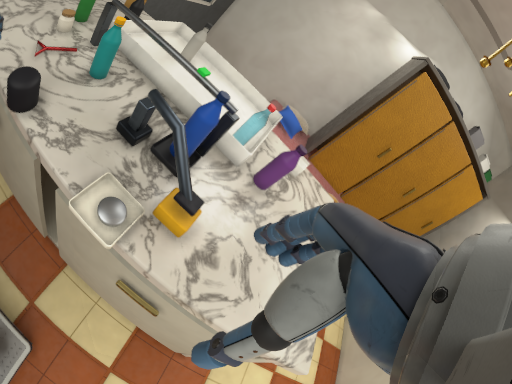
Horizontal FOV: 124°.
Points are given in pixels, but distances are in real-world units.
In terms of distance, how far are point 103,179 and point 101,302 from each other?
87.4cm

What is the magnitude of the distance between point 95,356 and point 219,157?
111.9 centimetres

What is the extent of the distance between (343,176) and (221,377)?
7.529ft

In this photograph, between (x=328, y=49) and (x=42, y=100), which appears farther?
(x=328, y=49)

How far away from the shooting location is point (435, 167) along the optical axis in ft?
6.937

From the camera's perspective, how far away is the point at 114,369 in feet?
2.560

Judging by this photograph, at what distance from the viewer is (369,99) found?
7.011 ft

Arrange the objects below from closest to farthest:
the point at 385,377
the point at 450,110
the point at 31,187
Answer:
the point at 31,187
the point at 385,377
the point at 450,110

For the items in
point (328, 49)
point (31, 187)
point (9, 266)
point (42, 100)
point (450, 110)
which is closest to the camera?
point (42, 100)

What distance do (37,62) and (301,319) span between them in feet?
2.906

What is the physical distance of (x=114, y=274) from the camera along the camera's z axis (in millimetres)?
601

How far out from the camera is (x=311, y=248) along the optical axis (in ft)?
0.538

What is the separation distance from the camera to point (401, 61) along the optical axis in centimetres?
216.6

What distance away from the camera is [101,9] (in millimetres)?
742

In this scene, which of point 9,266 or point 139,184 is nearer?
point 139,184

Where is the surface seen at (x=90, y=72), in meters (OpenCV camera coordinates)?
(-0.522, -0.377, 0.551)

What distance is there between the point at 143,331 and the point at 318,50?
3.155m

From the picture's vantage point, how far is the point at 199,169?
2.321ft

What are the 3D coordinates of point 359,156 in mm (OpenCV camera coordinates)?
(1124, -386, 2383)

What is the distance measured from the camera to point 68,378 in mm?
594

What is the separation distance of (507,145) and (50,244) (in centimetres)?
498.8

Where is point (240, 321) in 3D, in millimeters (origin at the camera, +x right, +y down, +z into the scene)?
(-39, 323, 529)

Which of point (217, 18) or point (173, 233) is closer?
point (173, 233)
